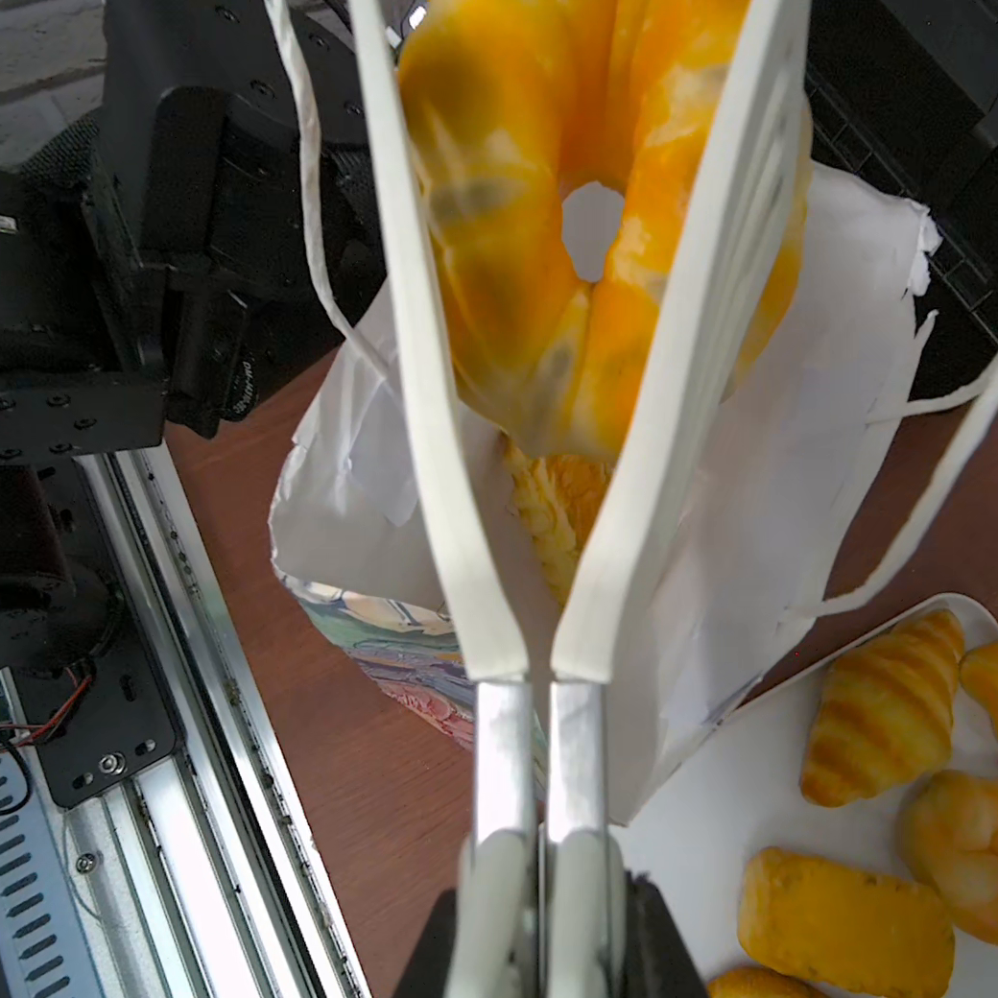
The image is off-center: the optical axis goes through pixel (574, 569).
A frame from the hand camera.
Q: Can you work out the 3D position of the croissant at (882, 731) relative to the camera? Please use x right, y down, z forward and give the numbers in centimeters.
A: (19.6, 9.5, 38.4)
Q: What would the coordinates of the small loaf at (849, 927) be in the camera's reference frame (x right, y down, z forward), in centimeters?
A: (16.0, 18.5, 34.8)
